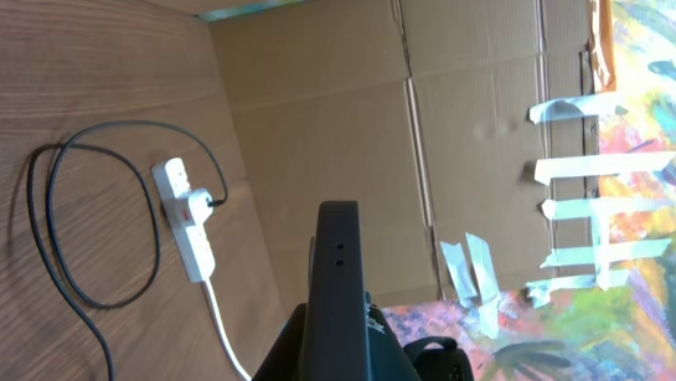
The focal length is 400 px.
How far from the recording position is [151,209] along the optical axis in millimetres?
599

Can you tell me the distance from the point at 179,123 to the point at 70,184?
29.0 cm

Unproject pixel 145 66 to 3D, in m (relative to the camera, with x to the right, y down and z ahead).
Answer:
(-0.309, -0.200, 0.647)

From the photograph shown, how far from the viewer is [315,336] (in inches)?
2.83

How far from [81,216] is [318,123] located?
599 mm

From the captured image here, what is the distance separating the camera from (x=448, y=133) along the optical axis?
958mm

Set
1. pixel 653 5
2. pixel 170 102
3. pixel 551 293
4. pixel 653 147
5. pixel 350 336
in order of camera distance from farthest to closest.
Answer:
1. pixel 551 293
2. pixel 653 147
3. pixel 653 5
4. pixel 170 102
5. pixel 350 336

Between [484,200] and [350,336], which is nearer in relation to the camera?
[350,336]

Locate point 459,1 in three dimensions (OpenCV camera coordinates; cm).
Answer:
(26.9, -41.6, 87.2)

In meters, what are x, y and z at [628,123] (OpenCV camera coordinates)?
(0.681, -0.157, 0.922)

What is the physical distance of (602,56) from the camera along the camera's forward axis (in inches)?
34.73

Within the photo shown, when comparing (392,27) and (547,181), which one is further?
(547,181)

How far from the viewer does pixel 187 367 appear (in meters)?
0.62

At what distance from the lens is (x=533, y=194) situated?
98.6cm

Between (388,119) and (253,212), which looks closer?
(388,119)

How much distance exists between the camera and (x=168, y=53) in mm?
722

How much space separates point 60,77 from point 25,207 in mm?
164

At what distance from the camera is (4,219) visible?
0.37 m

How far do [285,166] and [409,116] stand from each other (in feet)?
1.08

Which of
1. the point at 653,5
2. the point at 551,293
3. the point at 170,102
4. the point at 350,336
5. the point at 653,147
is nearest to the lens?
the point at 350,336

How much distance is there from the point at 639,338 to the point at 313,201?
3.161ft

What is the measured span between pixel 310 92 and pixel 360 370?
36.53 inches

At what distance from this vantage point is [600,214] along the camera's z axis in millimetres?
989
